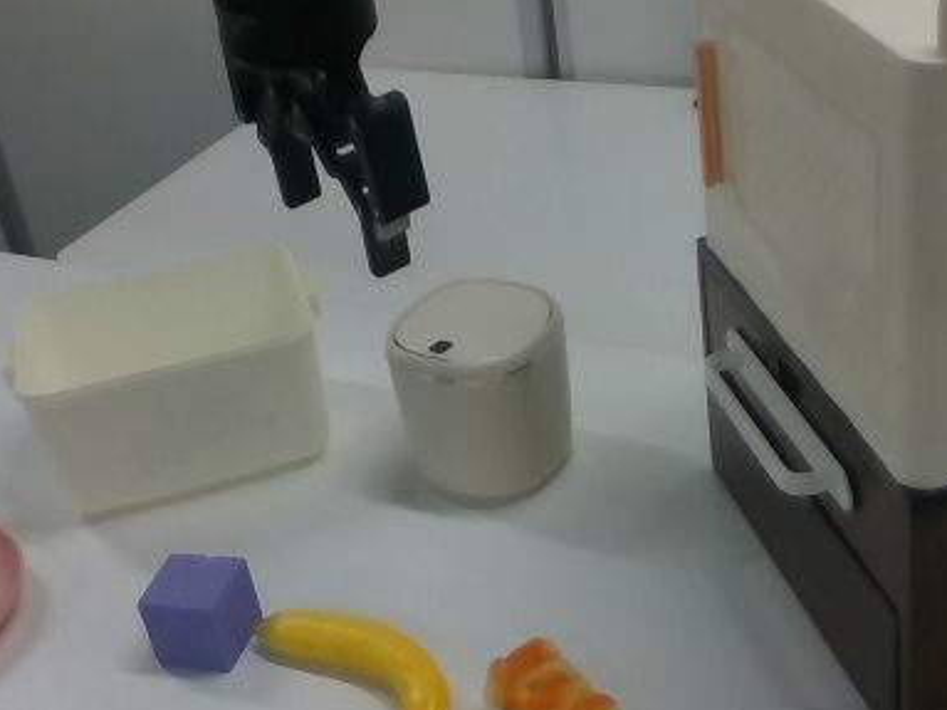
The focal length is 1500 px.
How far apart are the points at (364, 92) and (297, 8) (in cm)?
5.1
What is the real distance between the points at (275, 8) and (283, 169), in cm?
14.3
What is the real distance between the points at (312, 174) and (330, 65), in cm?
13.0
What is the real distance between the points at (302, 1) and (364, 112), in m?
0.056
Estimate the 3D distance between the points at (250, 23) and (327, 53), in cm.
3.7
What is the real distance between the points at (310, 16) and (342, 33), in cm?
1.9
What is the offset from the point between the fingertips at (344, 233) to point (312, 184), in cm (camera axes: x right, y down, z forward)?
-2.1, -3.0, 2.6
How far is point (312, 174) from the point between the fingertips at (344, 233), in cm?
4.7
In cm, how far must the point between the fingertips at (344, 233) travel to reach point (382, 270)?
5.0
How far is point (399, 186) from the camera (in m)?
0.730
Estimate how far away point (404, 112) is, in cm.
69.9
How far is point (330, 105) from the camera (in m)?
0.711
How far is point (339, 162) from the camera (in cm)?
72.7
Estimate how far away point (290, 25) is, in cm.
68.3
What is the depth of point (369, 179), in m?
0.711
